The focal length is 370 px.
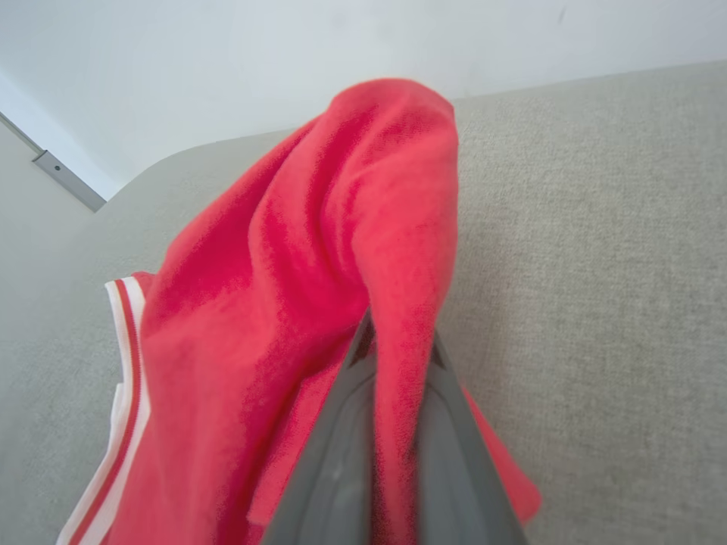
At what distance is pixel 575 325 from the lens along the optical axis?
0.132 m

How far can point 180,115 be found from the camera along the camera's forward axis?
0.700 metres

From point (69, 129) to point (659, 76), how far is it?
1.068 m

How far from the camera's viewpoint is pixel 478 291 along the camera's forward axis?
6.32 inches

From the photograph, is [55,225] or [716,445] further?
[55,225]

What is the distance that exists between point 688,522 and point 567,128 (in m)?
0.207

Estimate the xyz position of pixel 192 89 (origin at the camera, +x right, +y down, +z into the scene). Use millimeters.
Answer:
(-270, -291, 646)

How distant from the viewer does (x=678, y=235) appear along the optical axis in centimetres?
13.6

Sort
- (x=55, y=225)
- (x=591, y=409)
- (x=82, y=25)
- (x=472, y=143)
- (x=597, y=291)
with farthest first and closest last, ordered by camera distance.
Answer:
(x=55, y=225) → (x=82, y=25) → (x=472, y=143) → (x=597, y=291) → (x=591, y=409)

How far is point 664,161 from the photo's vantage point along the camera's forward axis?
16.5cm

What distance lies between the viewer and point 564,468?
10.5cm

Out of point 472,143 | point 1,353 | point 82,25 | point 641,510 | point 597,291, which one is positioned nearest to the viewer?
point 641,510

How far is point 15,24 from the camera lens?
70.9 cm

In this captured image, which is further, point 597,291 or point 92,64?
point 92,64

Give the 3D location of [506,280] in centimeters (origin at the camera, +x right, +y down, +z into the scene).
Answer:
(6.2, 0.3, 15.8)

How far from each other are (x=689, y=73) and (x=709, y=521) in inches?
10.11

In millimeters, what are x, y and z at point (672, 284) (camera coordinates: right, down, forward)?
(115, 4, 125)

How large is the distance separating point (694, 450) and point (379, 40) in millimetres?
496

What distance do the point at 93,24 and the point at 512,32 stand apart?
2.093 ft

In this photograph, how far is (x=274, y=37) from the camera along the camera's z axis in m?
0.517

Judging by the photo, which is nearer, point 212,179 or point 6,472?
point 6,472

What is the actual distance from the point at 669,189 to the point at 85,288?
0.447 meters

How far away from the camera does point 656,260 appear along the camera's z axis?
0.133 m
